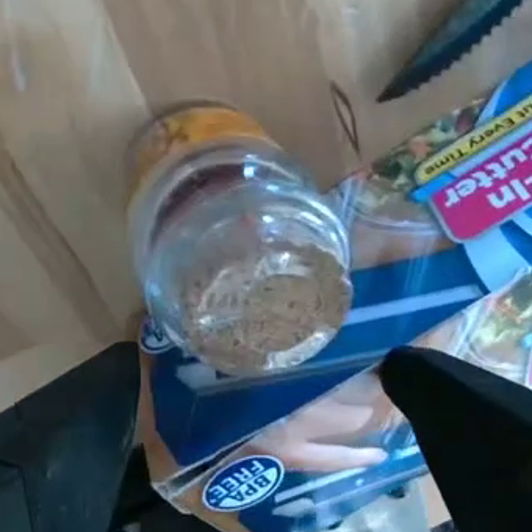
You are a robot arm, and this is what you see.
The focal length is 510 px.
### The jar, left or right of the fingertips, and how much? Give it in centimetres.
left by 0.8

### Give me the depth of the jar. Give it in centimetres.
8.1

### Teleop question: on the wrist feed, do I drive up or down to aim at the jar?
up

